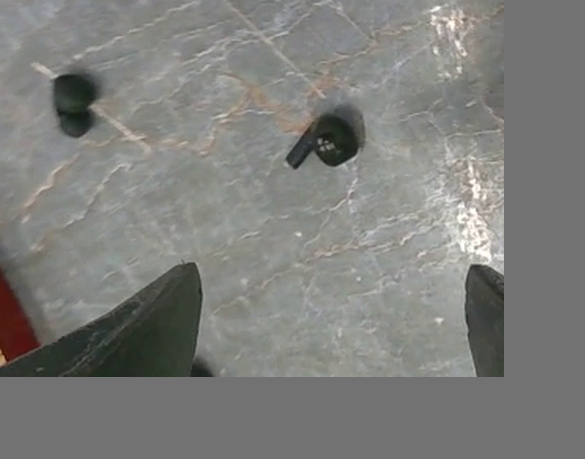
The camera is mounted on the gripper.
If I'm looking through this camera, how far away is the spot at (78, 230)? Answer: ~316 mm
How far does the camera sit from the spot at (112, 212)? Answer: ~297 mm
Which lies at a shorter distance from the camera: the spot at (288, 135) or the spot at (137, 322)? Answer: The spot at (137, 322)
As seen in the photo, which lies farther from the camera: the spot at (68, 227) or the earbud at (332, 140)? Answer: The spot at (68, 227)
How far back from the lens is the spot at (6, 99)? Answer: ~309 mm
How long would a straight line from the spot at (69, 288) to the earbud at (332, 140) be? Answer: ~188 mm
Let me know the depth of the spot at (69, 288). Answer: ~336 mm
